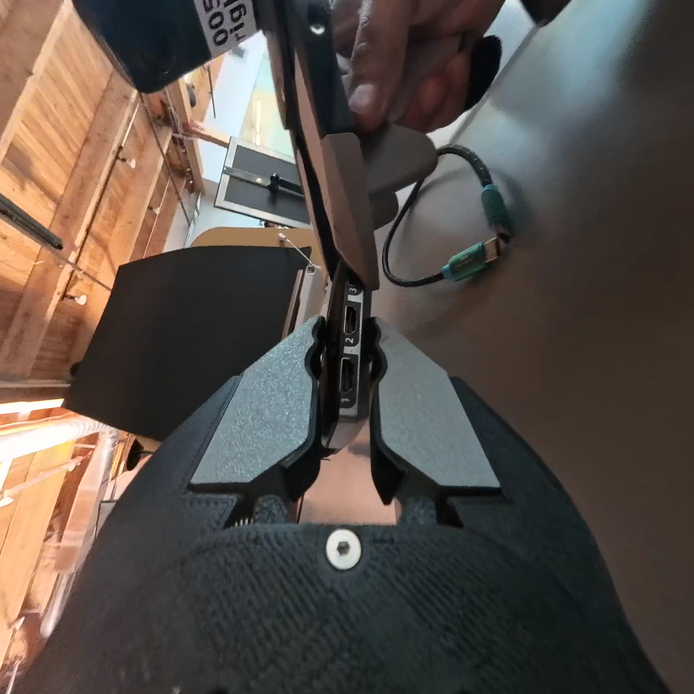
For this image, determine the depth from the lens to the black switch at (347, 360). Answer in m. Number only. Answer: 0.119
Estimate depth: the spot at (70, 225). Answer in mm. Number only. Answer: 3455
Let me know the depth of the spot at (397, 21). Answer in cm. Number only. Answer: 12.6
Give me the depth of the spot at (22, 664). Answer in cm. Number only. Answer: 400.9
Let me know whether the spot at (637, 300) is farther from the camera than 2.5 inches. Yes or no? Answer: Yes
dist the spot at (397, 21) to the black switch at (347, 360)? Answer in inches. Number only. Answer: 5.8
